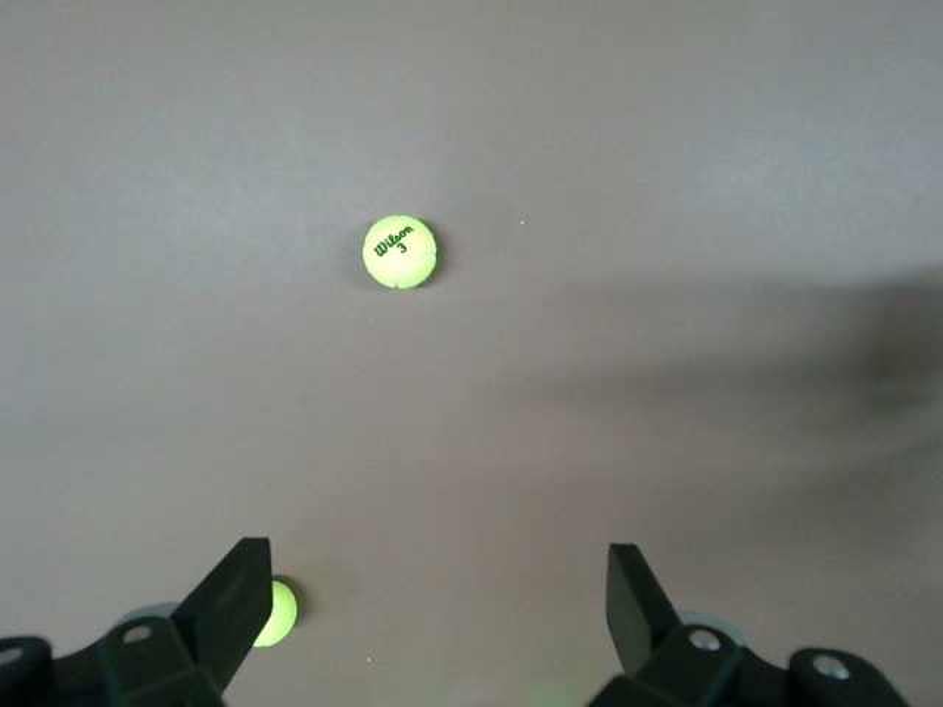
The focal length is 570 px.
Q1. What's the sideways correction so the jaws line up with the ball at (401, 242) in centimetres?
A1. Best guess: 5.8 cm left.

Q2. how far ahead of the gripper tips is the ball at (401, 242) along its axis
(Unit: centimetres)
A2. About 36.7 cm along the axis.

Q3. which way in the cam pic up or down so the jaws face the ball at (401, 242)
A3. Up, toward the ball at (401, 242).

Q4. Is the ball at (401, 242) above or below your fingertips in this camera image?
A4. In the camera image, the ball at (401, 242) is above the fingertips.

